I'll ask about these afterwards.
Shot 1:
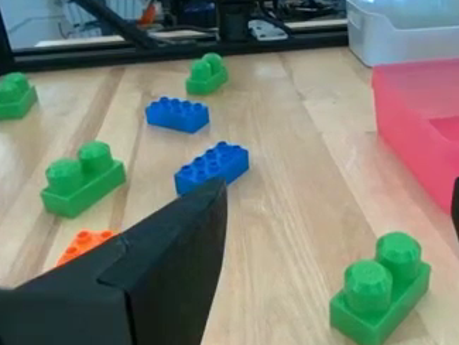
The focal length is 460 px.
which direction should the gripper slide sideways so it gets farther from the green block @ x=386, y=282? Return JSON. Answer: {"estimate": "left"}
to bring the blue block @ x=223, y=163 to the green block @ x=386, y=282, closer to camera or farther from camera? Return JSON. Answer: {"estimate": "closer"}
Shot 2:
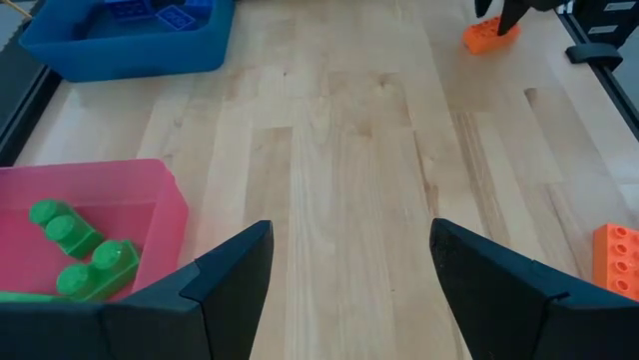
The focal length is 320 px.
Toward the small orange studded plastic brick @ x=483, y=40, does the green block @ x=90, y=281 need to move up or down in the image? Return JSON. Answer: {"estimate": "up"}
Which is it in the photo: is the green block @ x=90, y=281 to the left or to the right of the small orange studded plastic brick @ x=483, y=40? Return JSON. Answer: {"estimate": "left"}
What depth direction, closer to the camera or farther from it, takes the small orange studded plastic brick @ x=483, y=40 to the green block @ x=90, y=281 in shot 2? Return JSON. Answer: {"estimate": "closer"}
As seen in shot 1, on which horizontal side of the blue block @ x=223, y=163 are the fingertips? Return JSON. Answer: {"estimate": "right"}
